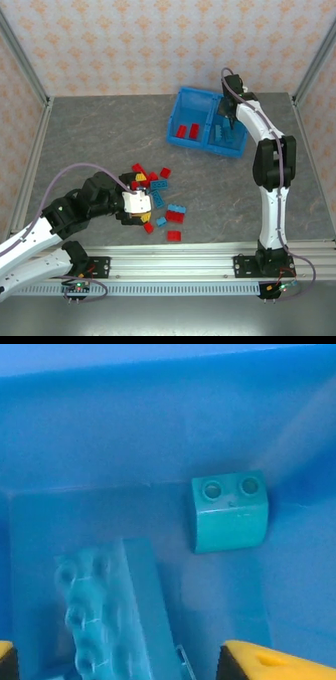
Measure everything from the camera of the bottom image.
Along the approach direction, how far must the gripper still advance to reach the long teal brick at column 113, row 646?
(a) 4.3 centimeters
(b) 2.3 centimeters
(c) 8.0 centimeters

(a)

hand lined up w/ the long teal brick at column 113, row 646 to within 2 centimeters?
(a) No
(b) Yes

(a)

